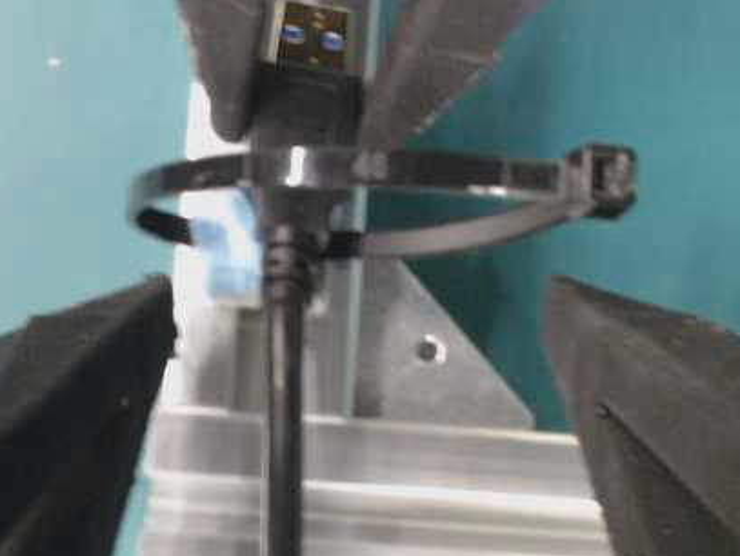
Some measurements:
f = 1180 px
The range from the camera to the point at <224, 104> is 6.1 inches.
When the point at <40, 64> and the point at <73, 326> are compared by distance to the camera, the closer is the point at <73, 326>.
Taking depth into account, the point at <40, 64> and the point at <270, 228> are 3.2 inches apart.
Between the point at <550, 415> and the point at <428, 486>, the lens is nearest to the point at <428, 486>.
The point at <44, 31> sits 8.7 inches from the camera.
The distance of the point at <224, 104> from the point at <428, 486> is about 2.6 inches.
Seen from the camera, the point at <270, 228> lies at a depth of 6.5 inches.
